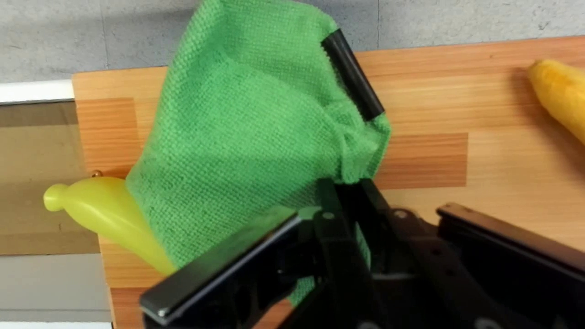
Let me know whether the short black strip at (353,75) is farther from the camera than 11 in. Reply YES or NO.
NO
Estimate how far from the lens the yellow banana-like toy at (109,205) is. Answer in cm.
18.7
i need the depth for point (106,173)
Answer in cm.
20.8
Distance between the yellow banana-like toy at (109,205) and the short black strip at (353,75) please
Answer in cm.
15.0
